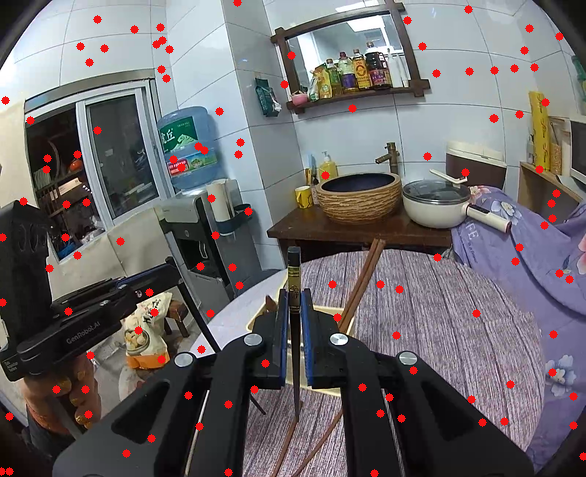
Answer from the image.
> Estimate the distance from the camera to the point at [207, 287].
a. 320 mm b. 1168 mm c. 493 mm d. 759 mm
b
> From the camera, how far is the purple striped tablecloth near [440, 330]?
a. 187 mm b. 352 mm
b
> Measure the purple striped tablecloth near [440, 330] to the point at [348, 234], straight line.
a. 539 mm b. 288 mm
a
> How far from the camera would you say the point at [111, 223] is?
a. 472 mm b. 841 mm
b
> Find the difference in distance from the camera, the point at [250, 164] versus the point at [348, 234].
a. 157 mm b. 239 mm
a
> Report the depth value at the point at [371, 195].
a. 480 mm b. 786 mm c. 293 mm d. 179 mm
b
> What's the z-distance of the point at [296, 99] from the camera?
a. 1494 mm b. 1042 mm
b
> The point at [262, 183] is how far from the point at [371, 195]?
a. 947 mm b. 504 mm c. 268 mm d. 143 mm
b
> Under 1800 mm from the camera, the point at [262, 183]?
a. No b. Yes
b
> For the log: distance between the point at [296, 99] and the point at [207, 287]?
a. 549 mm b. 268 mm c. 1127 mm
c
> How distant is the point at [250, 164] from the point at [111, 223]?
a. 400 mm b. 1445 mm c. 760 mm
c
